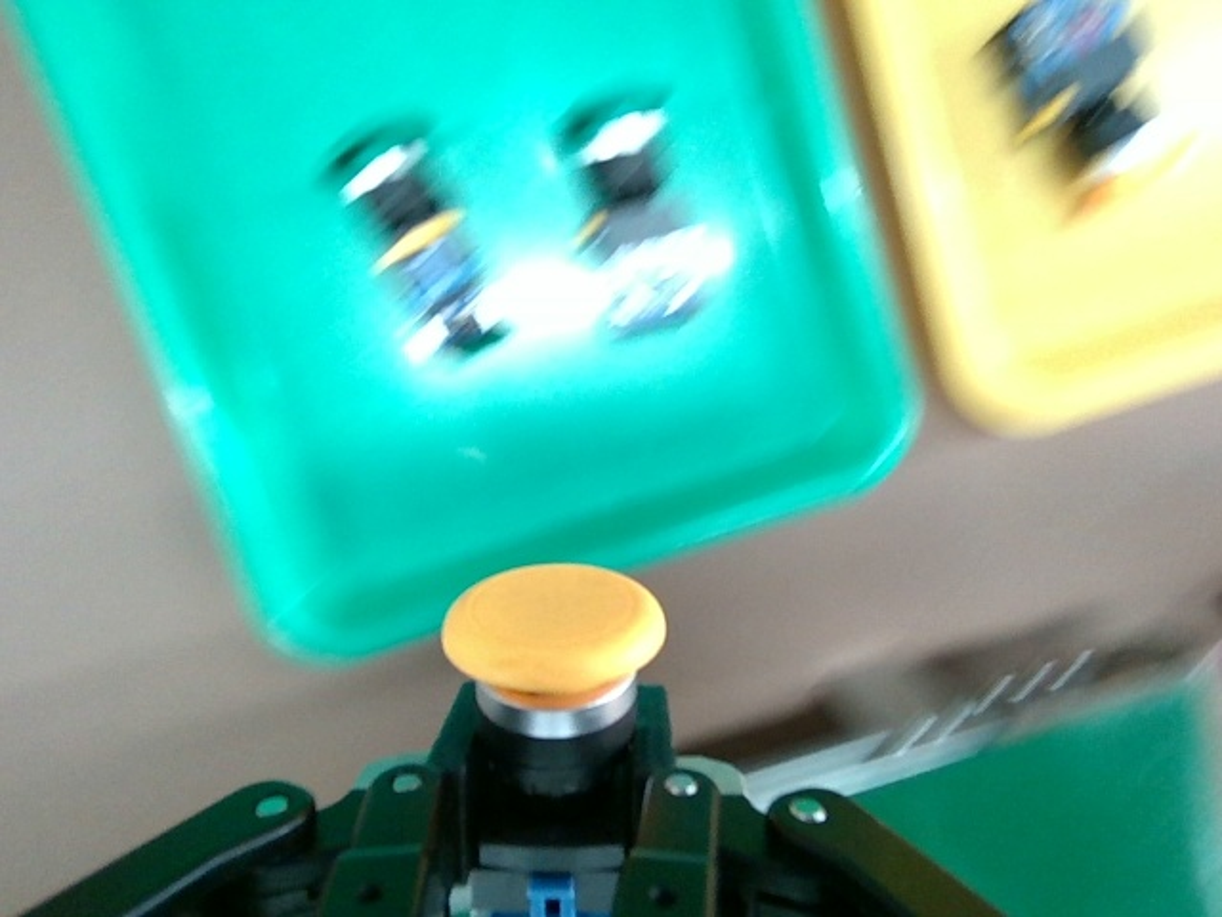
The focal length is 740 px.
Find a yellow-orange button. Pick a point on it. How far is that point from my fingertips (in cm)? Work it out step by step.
Where the fingertips would meet: at (567, 730), depth: about 16.4 cm
Yellow-orange button: at (554, 629), depth: about 12.2 cm
Ahead = object depth - fingertip depth = 12.2 - 16.4 = -4.2 cm
Right of the fingertips: about 0.1 cm
Down from the fingertips: about -3.2 cm
Distance = sqrt(ahead^2 + right^2 + down^2) = sqrt((-4.2)^2 + 0.1^2 + (-3.2)^2) = 5.3 cm
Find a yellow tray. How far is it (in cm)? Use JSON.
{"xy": [1066, 319], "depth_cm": 29.7}
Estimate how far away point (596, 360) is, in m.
0.287
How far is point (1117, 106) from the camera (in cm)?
26.6
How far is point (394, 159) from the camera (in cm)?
24.8
